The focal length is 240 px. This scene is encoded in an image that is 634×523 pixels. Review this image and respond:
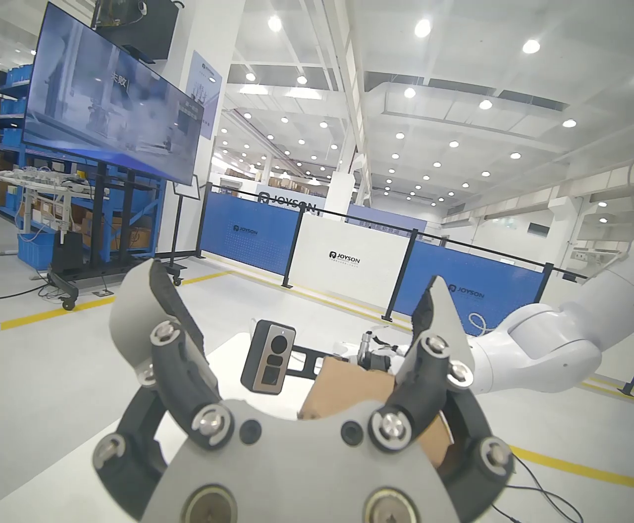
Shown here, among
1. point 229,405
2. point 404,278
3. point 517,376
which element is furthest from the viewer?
point 404,278

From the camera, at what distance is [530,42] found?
8.523 feet

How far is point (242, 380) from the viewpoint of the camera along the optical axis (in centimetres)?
22.1

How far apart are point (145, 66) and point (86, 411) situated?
226.0 cm

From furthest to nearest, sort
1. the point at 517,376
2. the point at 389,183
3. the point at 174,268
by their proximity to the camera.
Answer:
the point at 389,183
the point at 174,268
the point at 517,376

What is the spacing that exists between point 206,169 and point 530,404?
435.1 centimetres

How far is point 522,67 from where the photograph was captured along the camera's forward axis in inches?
116.53

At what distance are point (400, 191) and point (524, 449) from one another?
645.2cm

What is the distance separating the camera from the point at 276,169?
6.102m

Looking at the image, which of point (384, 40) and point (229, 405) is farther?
point (384, 40)

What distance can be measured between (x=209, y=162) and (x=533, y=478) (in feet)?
14.046

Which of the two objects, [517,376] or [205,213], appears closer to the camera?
[517,376]

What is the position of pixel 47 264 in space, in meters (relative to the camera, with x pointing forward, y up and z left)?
(1.925, 0.011, 2.233)

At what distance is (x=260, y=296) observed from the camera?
2.722m

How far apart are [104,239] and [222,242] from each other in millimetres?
1509

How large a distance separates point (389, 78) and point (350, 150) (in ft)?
4.713

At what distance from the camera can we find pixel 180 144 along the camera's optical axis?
7.192ft

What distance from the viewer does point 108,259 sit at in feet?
7.163

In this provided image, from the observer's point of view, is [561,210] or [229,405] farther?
[561,210]

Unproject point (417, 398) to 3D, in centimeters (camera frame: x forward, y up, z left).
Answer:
(6.5, -3.7, -3.2)

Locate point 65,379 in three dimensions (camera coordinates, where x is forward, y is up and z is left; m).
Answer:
(1.022, -0.533, 1.115)

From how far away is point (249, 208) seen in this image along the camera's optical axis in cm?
331.4

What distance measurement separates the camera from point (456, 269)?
2.628 metres
